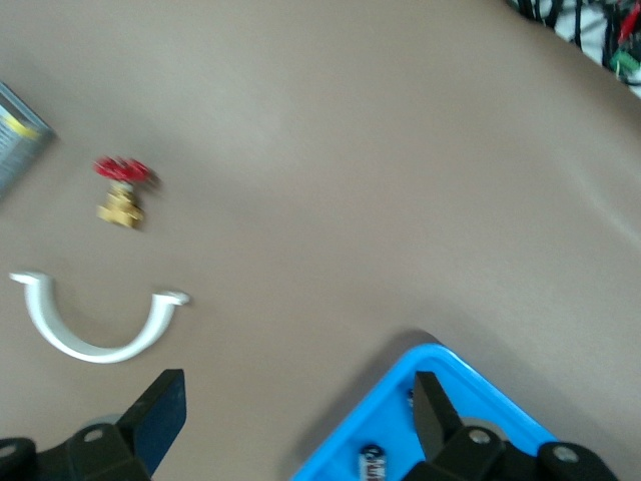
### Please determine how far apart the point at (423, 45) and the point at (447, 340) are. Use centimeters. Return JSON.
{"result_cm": 32.9}

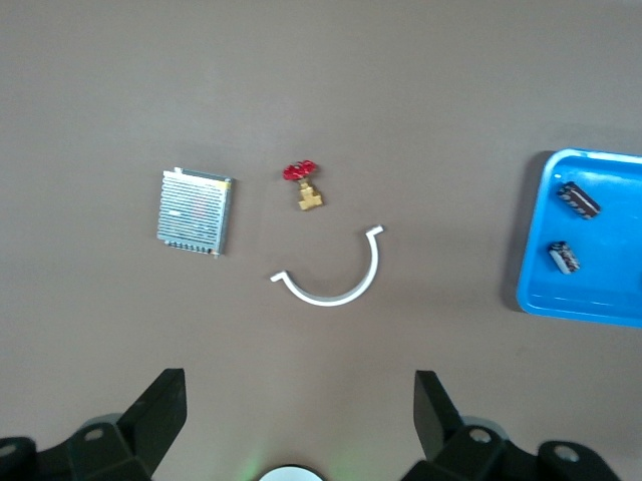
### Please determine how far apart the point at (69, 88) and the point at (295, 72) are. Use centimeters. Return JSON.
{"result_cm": 36.8}

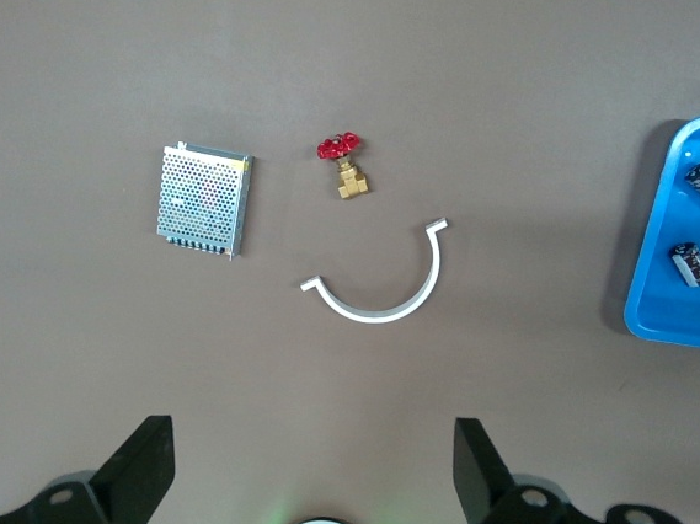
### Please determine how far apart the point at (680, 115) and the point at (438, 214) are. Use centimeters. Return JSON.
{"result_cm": 29.6}

